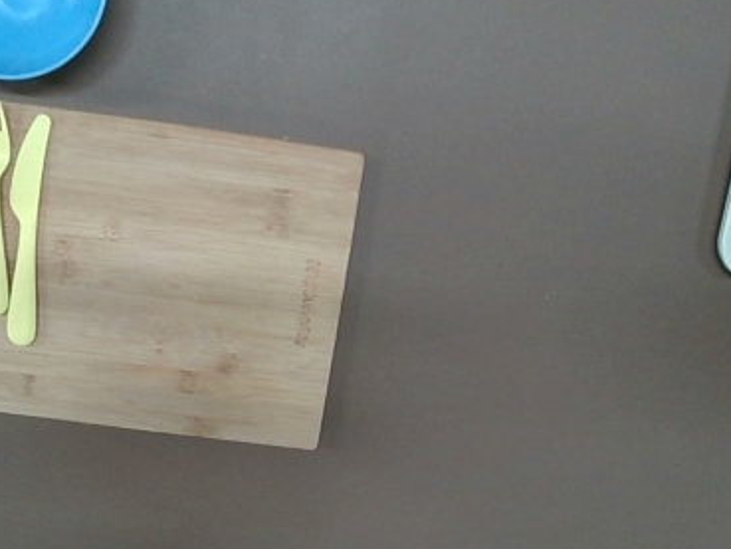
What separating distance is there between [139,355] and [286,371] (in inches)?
4.55

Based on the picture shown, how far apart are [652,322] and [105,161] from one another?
45.3 cm

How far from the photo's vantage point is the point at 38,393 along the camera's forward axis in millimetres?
577

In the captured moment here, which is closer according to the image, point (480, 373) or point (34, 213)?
point (34, 213)

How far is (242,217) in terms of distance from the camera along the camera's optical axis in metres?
0.57

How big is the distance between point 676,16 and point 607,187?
13.4 cm

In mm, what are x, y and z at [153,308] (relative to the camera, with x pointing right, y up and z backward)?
(-164, -26, -577)

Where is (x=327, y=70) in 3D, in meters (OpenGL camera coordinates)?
(-0.029, 0.152, -0.578)

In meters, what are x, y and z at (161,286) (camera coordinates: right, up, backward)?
(-0.156, -0.009, -0.575)

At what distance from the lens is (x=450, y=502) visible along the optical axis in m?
0.66

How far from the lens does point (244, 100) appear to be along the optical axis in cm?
57.2

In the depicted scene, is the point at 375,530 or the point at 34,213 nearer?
the point at 34,213

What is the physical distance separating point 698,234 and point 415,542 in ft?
1.13

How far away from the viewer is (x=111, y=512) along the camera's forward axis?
61.5 cm

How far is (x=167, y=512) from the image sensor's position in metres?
0.62

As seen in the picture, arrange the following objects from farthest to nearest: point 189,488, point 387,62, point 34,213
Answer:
point 189,488 → point 387,62 → point 34,213

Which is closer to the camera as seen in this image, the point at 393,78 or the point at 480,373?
the point at 393,78

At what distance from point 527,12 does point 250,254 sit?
274mm

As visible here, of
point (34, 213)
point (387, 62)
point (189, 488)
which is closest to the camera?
point (34, 213)

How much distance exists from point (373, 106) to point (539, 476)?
1.114 ft

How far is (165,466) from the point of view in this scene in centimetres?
61.4

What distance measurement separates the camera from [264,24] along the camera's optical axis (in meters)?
0.56

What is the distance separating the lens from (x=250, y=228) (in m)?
0.58
